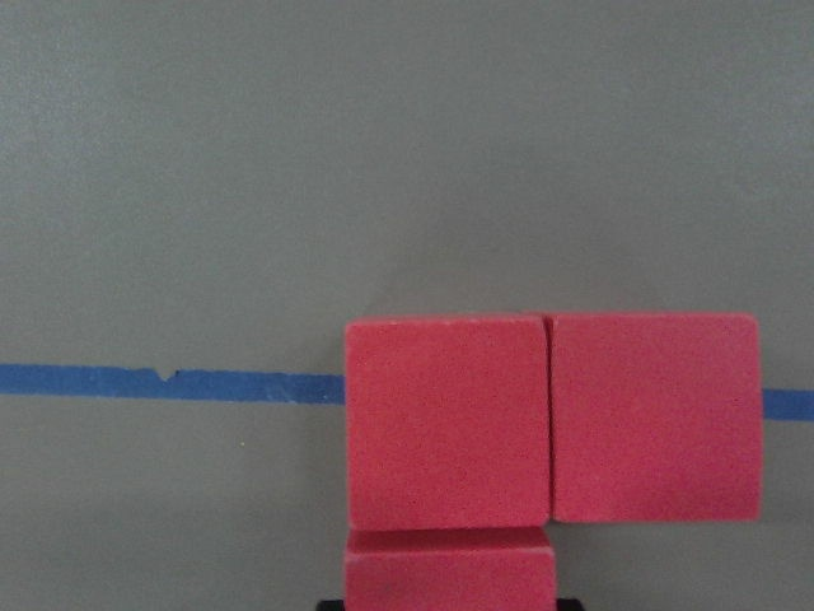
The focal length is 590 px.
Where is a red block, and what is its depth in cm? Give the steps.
Position in the image: (448, 391)
Opposite edges: (445, 317), (450, 526)
Apparent size = sqrt((450 - 445)^2 + (526 - 317)^2) = 209 px
Physical size: about 5.1 cm
Distance = focal length * physical size / apparent size = 590 * 5.1 / 209 = 14.4 cm
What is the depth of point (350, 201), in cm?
19.2
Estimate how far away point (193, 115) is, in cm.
19.1
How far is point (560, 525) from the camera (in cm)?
19.4
